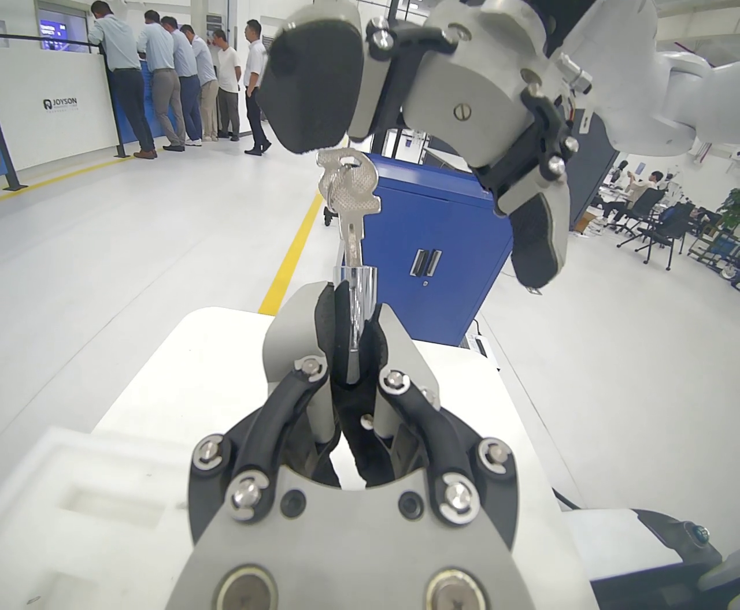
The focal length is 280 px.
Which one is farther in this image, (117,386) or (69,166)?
(69,166)

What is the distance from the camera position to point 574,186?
377.6 cm

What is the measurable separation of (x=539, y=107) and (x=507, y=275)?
107.03 inches

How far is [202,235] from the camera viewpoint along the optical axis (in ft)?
6.66

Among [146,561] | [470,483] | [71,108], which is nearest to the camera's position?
[470,483]

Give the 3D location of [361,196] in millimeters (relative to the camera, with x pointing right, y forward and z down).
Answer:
(3, 115, -47)

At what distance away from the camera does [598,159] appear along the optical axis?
349.1cm

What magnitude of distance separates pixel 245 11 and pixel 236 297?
532.1cm

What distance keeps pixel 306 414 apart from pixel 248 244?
2.18 metres

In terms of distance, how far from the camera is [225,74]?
414.9cm

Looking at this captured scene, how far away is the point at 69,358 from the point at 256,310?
784 millimetres

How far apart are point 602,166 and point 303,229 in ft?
13.72

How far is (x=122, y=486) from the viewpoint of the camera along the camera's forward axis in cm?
25.6

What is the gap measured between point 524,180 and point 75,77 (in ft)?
13.71

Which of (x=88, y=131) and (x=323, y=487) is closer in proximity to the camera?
(x=323, y=487)

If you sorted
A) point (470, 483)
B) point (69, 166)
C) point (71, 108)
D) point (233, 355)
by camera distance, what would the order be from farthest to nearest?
point (69, 166) > point (71, 108) > point (233, 355) > point (470, 483)

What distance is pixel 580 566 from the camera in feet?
0.93

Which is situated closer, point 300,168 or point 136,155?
point 136,155

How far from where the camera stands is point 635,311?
2.31 metres

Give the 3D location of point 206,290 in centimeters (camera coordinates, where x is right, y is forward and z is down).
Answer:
(-82.7, 152.9, -10.8)

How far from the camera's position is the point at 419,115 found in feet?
0.46

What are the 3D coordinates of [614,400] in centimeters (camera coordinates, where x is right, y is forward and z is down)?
(140.6, 140.6, 48.6)

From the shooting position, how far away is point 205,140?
4.48 meters
